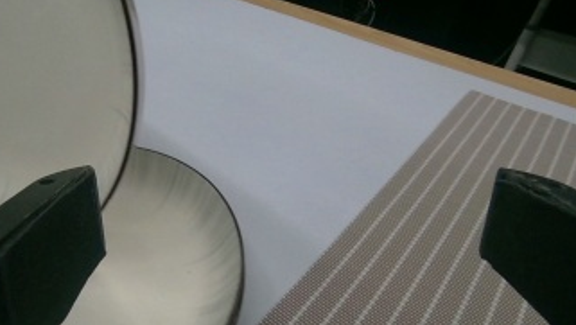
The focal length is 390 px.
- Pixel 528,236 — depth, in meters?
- About 0.078 m.
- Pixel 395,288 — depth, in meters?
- About 0.218 m.
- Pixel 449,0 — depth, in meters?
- About 1.625 m.
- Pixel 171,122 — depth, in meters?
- About 0.322 m.
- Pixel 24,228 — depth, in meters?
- About 0.060 m.
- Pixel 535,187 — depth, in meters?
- About 0.079 m.
